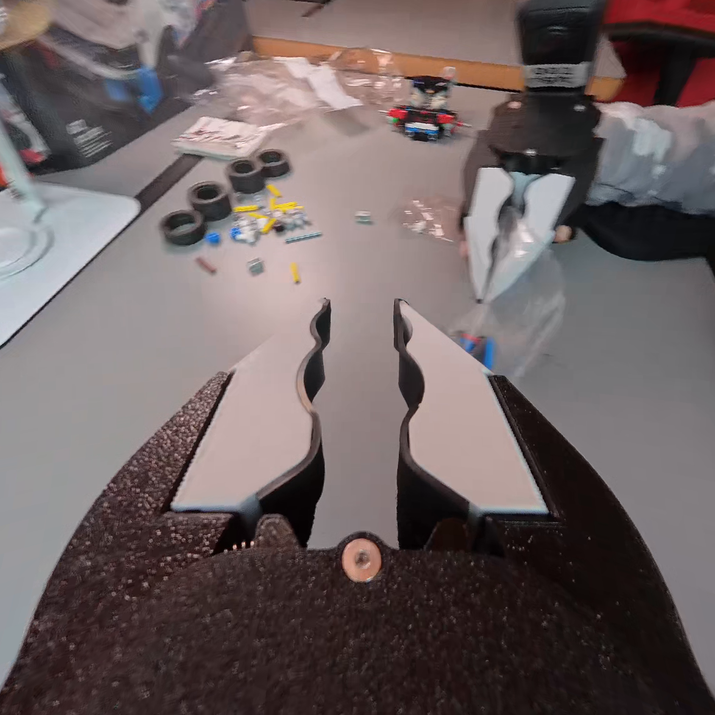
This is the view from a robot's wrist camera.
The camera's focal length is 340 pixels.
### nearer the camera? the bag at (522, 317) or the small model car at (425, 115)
The bag.

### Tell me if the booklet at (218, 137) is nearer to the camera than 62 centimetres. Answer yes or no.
Yes.

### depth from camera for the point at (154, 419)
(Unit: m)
0.245 metres.

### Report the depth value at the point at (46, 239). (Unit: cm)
33.3 centimetres.

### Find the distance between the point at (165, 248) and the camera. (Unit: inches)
13.4 inches.

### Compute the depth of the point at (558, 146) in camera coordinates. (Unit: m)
0.230 metres.

